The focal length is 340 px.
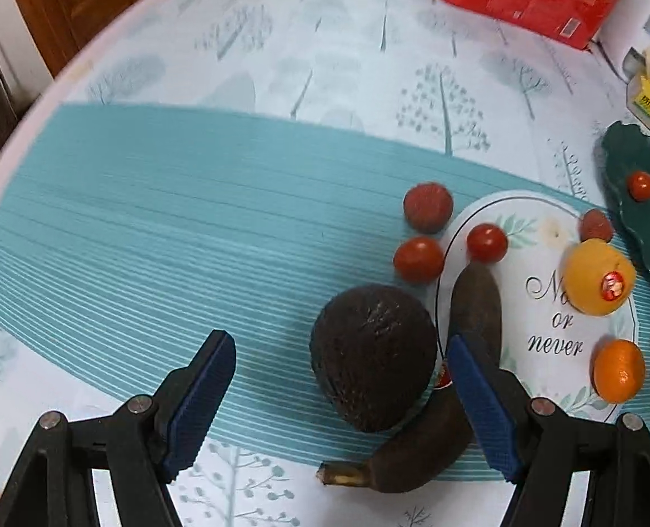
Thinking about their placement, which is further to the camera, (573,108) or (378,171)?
(573,108)

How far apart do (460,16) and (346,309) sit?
0.447 meters

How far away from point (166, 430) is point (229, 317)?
124mm

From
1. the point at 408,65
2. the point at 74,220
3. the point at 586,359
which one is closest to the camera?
the point at 586,359

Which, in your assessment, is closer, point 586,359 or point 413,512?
point 413,512

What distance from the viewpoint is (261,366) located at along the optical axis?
7.09 inches

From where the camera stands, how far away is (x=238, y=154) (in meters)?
0.233

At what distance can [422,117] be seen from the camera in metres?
0.256

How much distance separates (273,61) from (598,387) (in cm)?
37.9

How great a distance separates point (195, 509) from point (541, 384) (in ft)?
0.729

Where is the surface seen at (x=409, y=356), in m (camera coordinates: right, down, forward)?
(0.034, 0.038, 0.133)

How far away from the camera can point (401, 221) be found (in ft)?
0.714

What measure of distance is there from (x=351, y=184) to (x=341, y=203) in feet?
0.057

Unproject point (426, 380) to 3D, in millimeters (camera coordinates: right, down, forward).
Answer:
(45, 52, 141)

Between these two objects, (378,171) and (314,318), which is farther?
(378,171)

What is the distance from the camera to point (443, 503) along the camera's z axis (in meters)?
0.151

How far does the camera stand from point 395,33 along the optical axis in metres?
0.311

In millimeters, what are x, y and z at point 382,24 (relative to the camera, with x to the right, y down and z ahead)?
(64, -272, 316)

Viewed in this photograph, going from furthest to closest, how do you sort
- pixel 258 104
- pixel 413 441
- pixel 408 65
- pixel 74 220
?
pixel 408 65
pixel 258 104
pixel 74 220
pixel 413 441

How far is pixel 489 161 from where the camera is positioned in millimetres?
243

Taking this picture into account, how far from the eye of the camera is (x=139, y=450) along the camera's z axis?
2.33 inches

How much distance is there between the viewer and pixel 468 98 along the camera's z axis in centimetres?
27.2

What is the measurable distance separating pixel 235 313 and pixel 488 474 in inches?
7.05
